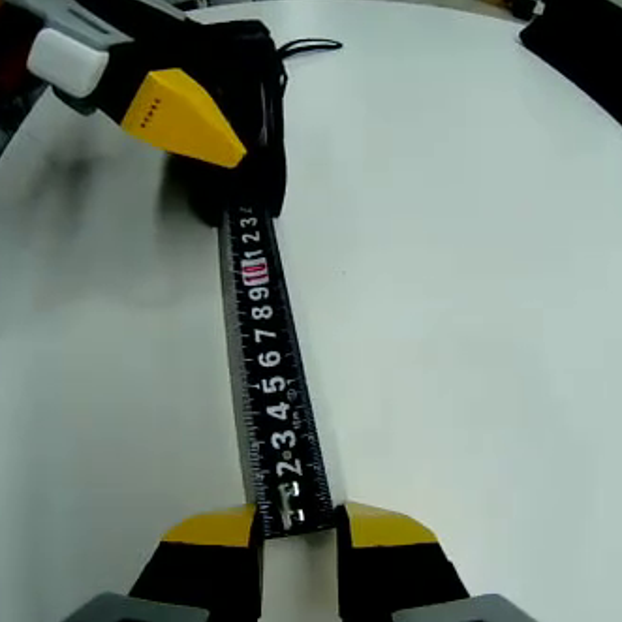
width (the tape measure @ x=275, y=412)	2.4cm
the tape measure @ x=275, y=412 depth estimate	12.9cm
